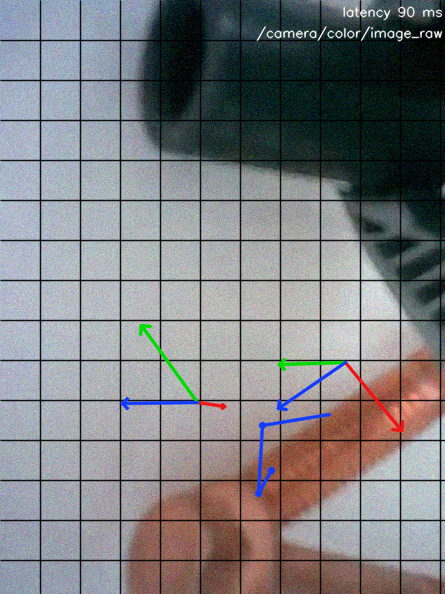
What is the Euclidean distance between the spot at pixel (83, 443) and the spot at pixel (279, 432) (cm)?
Approximately 7.9 cm.
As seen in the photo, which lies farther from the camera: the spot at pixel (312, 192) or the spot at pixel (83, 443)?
The spot at pixel (83, 443) sits farther back.
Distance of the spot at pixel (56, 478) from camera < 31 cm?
yes
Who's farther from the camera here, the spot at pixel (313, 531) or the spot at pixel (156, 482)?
Probably the spot at pixel (156, 482).
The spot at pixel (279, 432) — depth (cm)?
I'd estimate 13.0 cm.
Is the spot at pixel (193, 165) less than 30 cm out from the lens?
yes
